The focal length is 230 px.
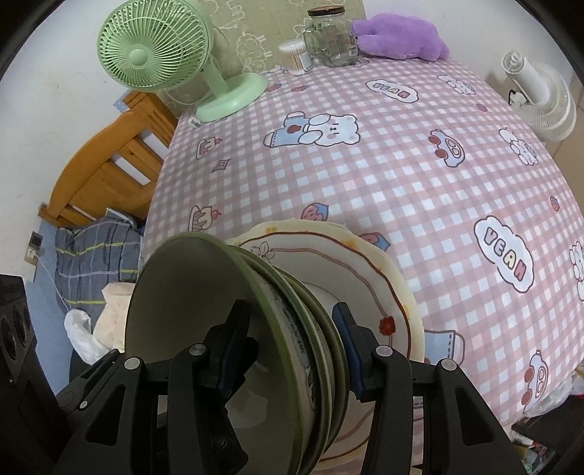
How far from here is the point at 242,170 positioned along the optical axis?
0.937 ft

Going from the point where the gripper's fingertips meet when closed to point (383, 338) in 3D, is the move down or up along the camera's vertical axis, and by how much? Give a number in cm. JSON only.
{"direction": "down", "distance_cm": 1.9}

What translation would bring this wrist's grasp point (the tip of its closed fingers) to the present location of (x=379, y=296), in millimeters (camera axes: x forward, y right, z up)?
(5, 56, 7)

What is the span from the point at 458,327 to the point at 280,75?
1.745ft

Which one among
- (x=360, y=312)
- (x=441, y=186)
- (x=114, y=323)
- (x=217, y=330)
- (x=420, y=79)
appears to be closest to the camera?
(x=217, y=330)

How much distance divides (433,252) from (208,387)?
202 mm

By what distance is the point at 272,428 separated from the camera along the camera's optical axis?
0.100 meters

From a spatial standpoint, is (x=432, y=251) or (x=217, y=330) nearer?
(x=217, y=330)

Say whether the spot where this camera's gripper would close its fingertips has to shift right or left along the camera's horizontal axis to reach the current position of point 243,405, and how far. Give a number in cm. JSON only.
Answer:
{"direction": "left", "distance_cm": 3.0}

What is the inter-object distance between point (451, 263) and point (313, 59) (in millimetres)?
493

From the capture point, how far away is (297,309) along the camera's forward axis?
0.251 ft

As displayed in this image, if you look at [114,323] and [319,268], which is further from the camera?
[114,323]

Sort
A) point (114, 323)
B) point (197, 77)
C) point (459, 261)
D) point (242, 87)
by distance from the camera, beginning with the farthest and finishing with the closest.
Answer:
1. point (114, 323)
2. point (197, 77)
3. point (242, 87)
4. point (459, 261)

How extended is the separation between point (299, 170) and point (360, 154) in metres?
0.075

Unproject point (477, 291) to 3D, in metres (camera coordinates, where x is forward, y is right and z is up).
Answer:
(0.151, 0.172, -0.037)

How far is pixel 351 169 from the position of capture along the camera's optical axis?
0.772 ft

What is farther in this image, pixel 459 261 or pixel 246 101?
pixel 246 101

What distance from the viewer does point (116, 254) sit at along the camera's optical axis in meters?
0.648

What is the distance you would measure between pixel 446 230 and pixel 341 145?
15.9cm

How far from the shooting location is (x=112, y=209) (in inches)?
28.26

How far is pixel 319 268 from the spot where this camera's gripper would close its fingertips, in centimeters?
4.4

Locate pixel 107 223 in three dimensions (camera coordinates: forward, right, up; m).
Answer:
(0.686, -0.739, 0.111)

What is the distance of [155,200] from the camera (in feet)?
1.080

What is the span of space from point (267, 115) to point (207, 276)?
1.047 feet

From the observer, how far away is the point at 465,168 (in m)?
0.192

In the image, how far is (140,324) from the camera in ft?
0.366

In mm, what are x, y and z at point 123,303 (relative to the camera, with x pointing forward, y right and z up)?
(506, -479, -151)
